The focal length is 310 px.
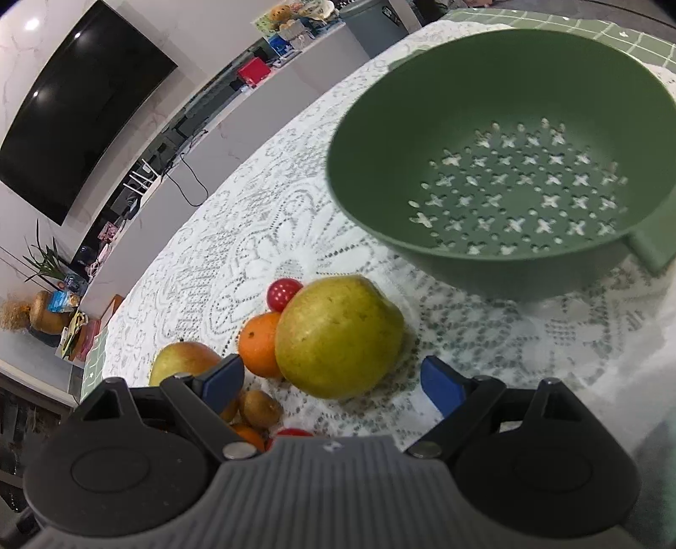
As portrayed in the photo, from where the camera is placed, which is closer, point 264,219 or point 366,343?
point 366,343

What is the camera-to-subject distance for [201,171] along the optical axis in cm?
151.0

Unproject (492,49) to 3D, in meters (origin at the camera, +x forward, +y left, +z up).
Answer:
(0.159, -0.114, 0.168)

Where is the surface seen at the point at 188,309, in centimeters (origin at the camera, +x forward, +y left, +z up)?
(35.8, 17.5, -3.1)

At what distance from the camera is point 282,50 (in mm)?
1413

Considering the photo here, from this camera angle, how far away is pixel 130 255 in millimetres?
1631

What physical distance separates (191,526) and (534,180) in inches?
9.39

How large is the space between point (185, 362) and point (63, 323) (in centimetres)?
242.3

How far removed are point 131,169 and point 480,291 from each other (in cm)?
201.6

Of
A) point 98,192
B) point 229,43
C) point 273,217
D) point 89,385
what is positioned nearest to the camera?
point 273,217

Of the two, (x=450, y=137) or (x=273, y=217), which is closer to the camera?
(x=450, y=137)

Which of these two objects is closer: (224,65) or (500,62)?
(500,62)

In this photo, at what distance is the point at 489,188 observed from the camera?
19.5cm

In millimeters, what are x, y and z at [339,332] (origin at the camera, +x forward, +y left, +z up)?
(144, -3, -22)

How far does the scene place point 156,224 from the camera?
1588mm

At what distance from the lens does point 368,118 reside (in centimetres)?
19.0

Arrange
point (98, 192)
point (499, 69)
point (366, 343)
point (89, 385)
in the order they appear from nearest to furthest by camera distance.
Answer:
point (366, 343) → point (499, 69) → point (89, 385) → point (98, 192)

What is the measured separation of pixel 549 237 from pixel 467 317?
2.83 inches

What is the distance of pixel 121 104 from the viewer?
1.217 metres

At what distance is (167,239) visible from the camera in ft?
5.489

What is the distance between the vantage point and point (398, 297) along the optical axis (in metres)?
0.197

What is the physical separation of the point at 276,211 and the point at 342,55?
150.9 cm

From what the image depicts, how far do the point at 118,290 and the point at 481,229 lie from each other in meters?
2.163
